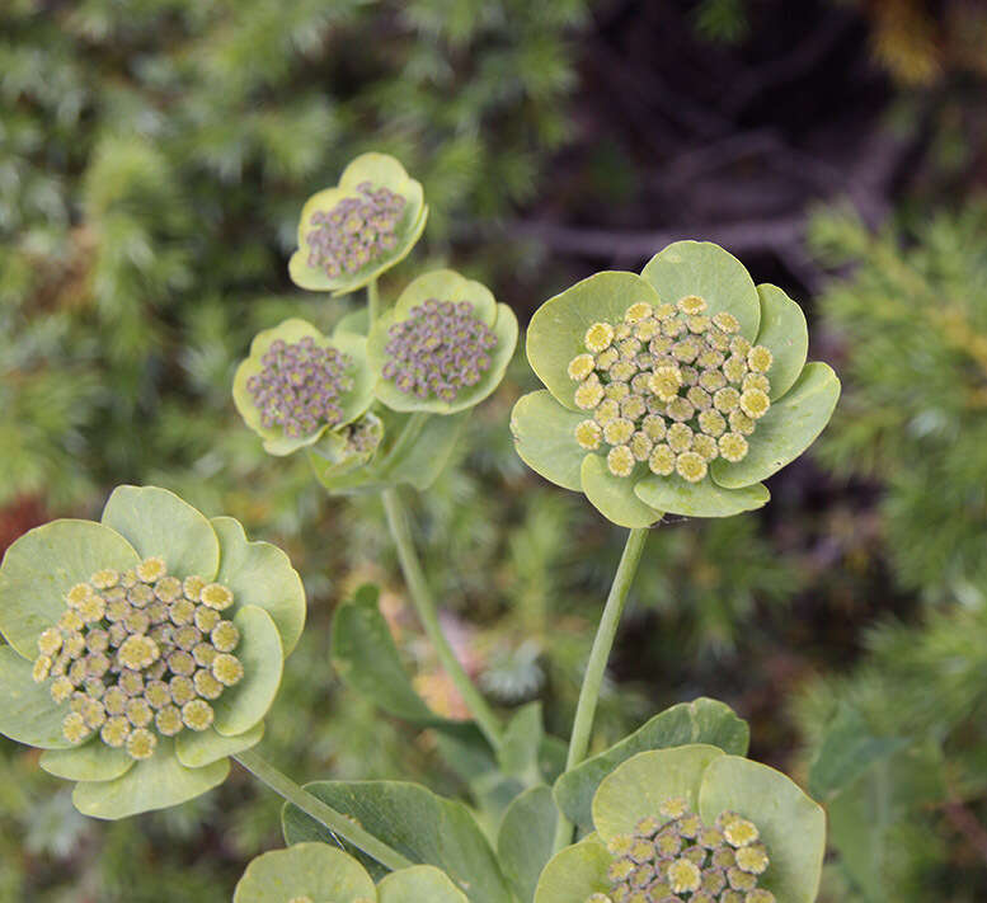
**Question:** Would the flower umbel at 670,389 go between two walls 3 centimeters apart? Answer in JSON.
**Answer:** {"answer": true}

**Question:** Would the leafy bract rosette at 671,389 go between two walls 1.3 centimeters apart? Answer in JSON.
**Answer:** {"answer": false}

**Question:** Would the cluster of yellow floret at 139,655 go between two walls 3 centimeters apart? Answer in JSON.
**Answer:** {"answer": true}

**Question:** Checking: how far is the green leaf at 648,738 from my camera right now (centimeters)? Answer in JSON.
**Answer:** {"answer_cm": 14.5}

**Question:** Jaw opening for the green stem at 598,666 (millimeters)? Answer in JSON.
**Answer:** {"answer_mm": 2}

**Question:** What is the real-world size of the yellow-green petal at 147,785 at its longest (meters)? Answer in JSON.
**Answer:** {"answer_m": 0.013}

